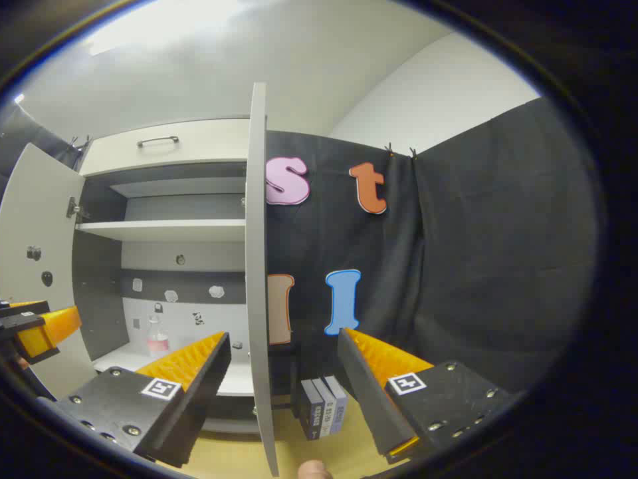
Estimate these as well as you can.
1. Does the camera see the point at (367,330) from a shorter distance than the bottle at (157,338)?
no
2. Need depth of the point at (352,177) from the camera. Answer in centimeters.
roughly 83.8 cm
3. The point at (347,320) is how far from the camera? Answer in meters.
roughly 0.718 m
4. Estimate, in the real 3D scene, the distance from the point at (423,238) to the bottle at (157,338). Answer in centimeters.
roughly 97.9 cm
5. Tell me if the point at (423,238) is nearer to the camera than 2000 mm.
yes
